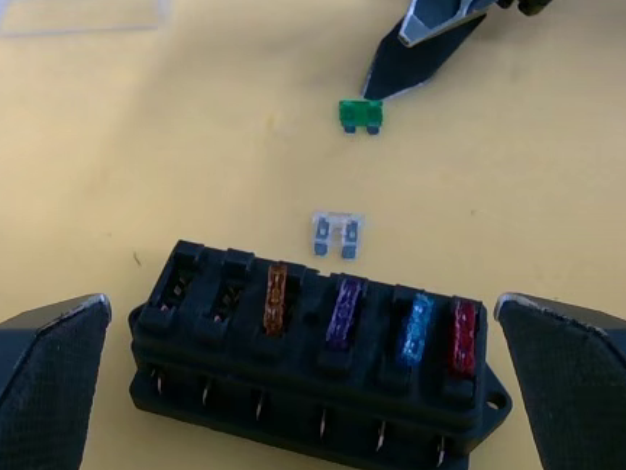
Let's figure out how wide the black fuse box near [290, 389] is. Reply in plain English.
The estimated width of the black fuse box near [290, 389] is 46 millimeters.
